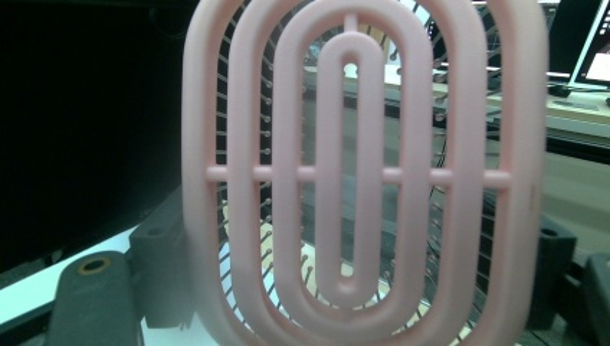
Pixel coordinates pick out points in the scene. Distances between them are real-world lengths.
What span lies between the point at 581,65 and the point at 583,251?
707 millimetres

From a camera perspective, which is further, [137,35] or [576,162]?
[137,35]

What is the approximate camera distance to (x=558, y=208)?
3.716 ft

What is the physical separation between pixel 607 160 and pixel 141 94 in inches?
60.23

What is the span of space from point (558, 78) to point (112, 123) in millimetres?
1803

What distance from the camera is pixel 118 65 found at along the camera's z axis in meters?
1.194

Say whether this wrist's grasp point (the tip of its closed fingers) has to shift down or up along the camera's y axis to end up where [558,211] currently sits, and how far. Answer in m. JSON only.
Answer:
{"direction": "down", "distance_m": 0.135}

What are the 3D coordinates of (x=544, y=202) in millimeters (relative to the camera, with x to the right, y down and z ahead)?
(893, 112, 1154)

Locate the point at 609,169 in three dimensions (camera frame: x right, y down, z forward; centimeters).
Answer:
(99.1, -1.0, 101.2)

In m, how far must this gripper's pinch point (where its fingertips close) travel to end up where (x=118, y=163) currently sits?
1.424

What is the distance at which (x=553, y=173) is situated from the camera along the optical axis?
43.63 inches

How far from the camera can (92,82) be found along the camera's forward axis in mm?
1139

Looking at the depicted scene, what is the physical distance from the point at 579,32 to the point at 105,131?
73.23 inches

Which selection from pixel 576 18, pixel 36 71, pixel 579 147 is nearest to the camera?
pixel 579 147

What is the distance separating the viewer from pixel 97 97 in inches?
45.84

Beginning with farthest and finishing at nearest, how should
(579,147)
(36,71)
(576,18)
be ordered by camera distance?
(576,18)
(36,71)
(579,147)

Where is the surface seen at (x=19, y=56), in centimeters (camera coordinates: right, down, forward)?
(-87.6, -35.5, 95.7)

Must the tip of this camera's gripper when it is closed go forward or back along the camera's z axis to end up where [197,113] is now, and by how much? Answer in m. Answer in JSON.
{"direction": "back", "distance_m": 0.045}

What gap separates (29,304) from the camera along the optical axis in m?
0.376

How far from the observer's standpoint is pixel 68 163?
1147mm

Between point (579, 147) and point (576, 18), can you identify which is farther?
point (576, 18)

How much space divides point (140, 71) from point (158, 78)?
85 millimetres

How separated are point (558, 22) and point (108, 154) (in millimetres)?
1851

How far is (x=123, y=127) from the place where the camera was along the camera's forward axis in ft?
4.179

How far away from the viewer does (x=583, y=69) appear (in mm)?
1203

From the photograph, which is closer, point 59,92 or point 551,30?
point 59,92

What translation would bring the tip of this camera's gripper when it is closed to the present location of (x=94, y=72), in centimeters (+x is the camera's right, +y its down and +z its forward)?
(-77.6, -37.0, 102.0)
